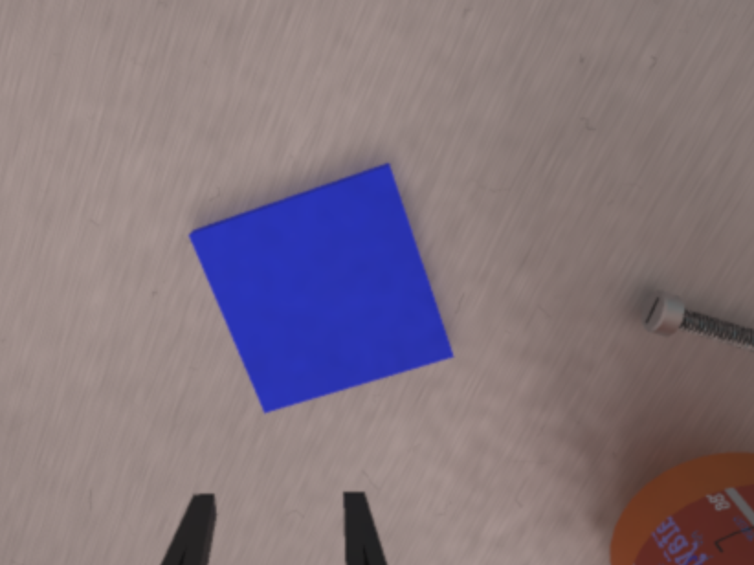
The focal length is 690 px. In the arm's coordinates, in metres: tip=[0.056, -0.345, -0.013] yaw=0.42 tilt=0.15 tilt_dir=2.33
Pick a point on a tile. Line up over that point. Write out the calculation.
Tile: pixel (323, 290)
Going straight down, the gripper lands at: (306, 350)
Offset right in the image: about 0.006 m
Offset up in the image: about 0.018 m
Image right, in the arm's axes = (cos(yaw), sin(yaw)) = (cos(0.42), sin(0.42)) = (0.913, 0.408)
Image up, in the arm's axes = (-sin(yaw), cos(yaw)) = (-0.408, 0.913)
Move = offset right * image right + offset up * image up = 0.006 * (0.913, 0.408) + 0.018 * (-0.408, 0.913) = (-0.002, 0.019) m
Goal = tip + move = (0.056, -0.345) + (-0.002, 0.019) = (0.054, -0.326) m
Distance to move = sqrt((-0.002)^2 + 0.019^2) = 0.019 m
Lined up already (within 0.02 m)? 0.019 < 0.02, so yes
